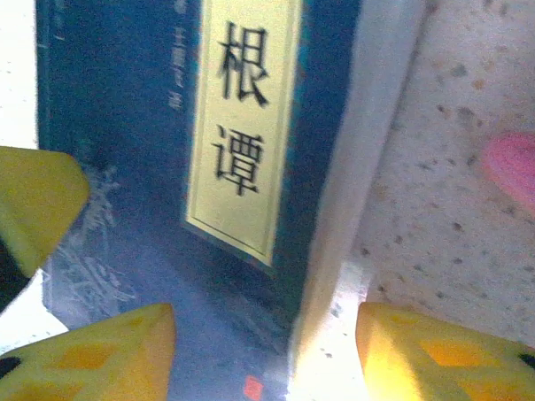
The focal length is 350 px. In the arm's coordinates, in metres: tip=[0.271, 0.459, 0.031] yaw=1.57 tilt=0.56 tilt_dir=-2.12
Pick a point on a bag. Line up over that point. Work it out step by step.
Bag: pixel (515, 166)
Spot straight below the gripper: (285, 299)
Offset right in the image ≈ 0.052 m
Offset up in the image ≈ 0.042 m
Image right, in the arm's axes = (cos(yaw), sin(yaw)) = (cos(1.57), sin(1.57)) = (0.001, 1.000)
Image up, in the arm's axes = (-sin(yaw), cos(yaw)) = (-1.000, 0.001)
Move = offset right * image right + offset up * image up = 0.052 * (0.001, 1.000) + 0.042 * (-1.000, 0.001) = (-0.042, 0.052) m
Target = tip + move = (0.271, 0.459) + (-0.042, 0.052) = (0.229, 0.511) m
Distance to move = sqrt((-0.042)^2 + 0.052^2) = 0.067 m
Lined up to begin with (within 0.02 m)? 0.067 >= 0.02, so no
